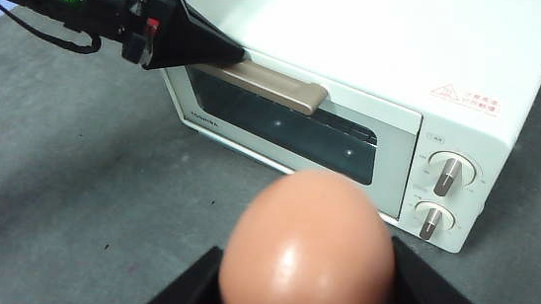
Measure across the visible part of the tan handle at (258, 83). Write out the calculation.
Actual size ≈ 2.3 cm
Edge pixels: (255, 93), (265, 68)
Size in the image = √((265 - 255)² + (93 - 68)²) = 27 px
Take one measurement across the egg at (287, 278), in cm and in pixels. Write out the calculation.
Actual size ≈ 3.8 cm
Edge pixels: (219, 278), (392, 278)
Size in the image = 392 - 219 = 173 px
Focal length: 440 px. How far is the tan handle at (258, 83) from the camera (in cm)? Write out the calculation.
Distance from the camera = focal length · actual size / size in the image = 440 · 2.3 / 27 = 37.5 cm
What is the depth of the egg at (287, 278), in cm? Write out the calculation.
Distance from the camera = focal length · actual size / size in the image = 440 · 3.8 / 173 = 9.7 cm
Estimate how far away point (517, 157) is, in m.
0.547
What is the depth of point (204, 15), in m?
0.414
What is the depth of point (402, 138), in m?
0.366
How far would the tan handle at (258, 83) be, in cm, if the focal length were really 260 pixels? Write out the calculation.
Distance from the camera = focal length · actual size / size in the image = 260 · 2.3 / 27 = 22.1 cm
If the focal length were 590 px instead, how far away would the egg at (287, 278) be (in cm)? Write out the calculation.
Distance from the camera = focal length · actual size / size in the image = 590 · 3.8 / 173 = 13.0 cm
